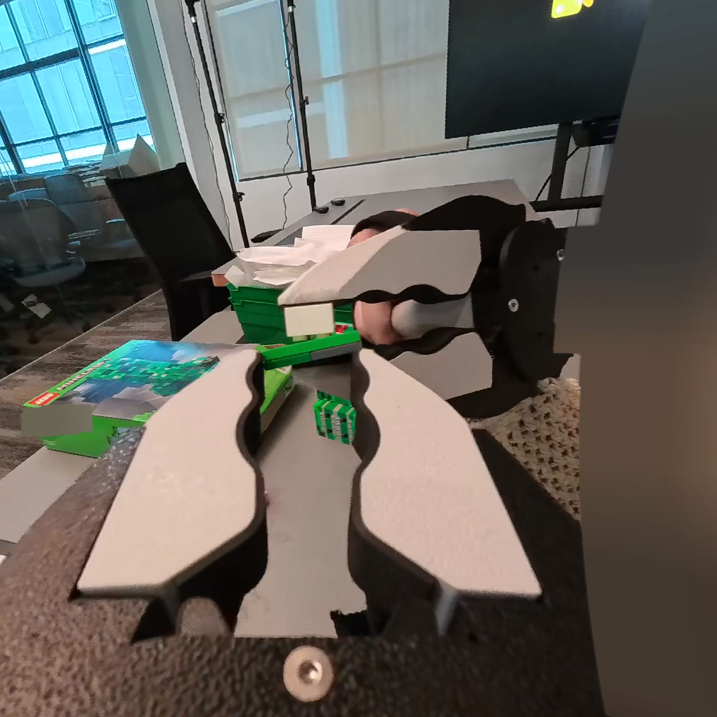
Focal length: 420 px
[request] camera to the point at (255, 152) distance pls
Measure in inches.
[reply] 166.1
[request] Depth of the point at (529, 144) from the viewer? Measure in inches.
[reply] 148.1
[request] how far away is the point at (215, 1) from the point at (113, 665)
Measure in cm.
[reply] 501.5
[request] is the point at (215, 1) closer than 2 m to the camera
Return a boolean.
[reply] false
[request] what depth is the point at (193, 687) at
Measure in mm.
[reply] 43
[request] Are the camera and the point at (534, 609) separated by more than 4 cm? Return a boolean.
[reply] true
